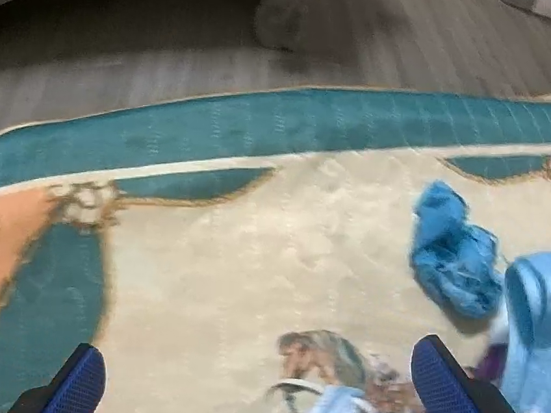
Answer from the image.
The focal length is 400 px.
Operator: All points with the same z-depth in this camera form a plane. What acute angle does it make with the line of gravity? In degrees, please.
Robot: 67
